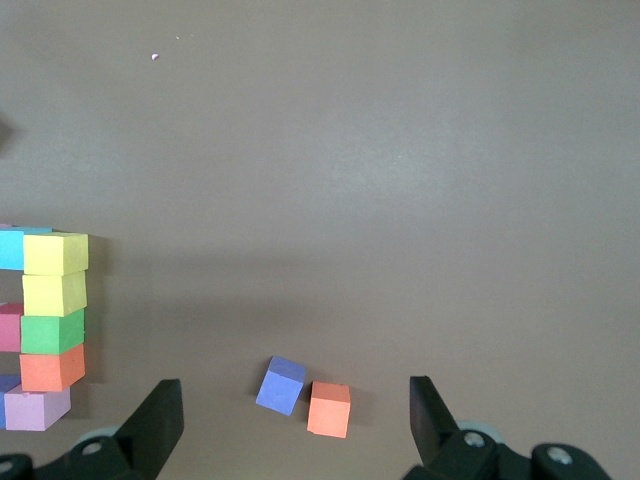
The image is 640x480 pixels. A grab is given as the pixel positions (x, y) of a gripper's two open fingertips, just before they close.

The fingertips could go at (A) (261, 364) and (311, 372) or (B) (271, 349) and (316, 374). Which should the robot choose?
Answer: A

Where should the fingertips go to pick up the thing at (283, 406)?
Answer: [[258, 375], [303, 392]]

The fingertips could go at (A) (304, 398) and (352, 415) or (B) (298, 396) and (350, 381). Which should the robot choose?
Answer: A

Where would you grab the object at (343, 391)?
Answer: [[303, 404], [352, 410]]

